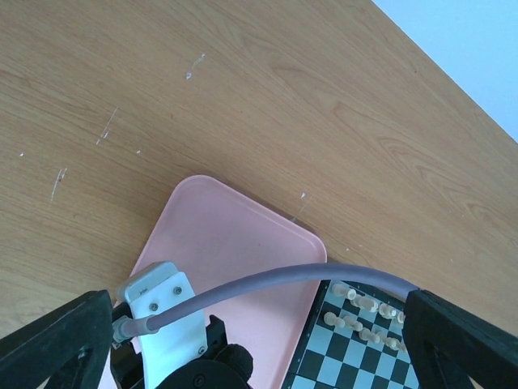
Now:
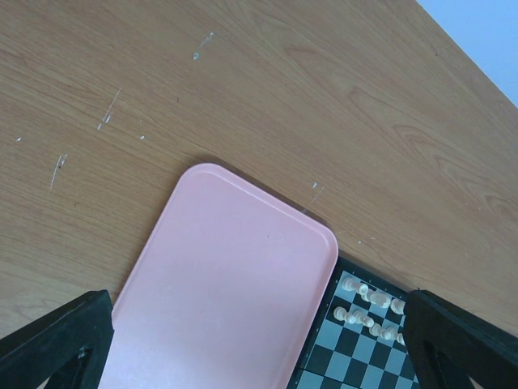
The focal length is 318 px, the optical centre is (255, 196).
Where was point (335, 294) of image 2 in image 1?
[325, 300]
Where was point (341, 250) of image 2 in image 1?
[329, 257]
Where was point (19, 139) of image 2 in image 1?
[21, 155]
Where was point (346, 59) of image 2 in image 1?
[330, 77]
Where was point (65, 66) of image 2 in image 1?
[66, 86]
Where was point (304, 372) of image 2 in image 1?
[296, 377]
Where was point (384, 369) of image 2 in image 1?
[374, 374]
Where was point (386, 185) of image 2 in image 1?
[371, 194]
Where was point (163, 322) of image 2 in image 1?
hidden
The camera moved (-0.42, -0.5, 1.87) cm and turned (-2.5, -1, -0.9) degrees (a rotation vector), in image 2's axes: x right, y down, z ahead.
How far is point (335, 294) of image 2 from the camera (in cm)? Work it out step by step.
In image 1: (325, 300)
Lens distortion: small
Without the rotation = (325, 300) rotated by (2.5, 1, 0.9) degrees = (328, 286)
Disparity in y = 286 - 294 = -8 px, too small to triangulate
Estimated depth: about 39.6 cm
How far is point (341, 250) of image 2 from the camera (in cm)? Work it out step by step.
In image 1: (329, 257)
Lens distortion: small
Without the rotation = (329, 257) rotated by (2.5, 1, 0.9) degrees = (333, 244)
Disparity in x = 333 - 341 = -8 px, too small to triangulate
Estimated depth: about 41.8 cm
